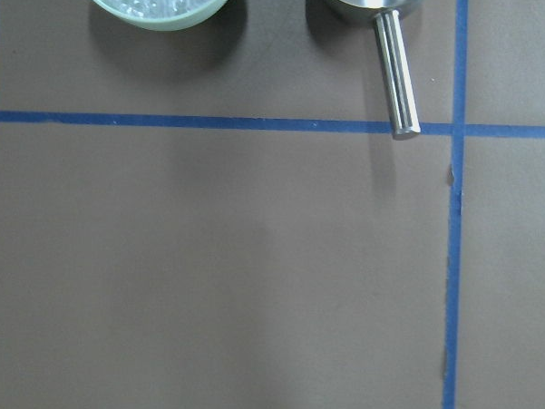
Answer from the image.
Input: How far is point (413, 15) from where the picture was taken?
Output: 35.4 cm
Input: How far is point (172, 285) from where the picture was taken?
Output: 34.9 cm
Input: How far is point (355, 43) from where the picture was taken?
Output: 35.3 cm
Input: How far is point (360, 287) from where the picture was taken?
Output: 34.5 cm
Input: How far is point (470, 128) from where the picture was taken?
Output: 34.9 cm
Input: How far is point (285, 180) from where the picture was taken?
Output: 35.0 cm
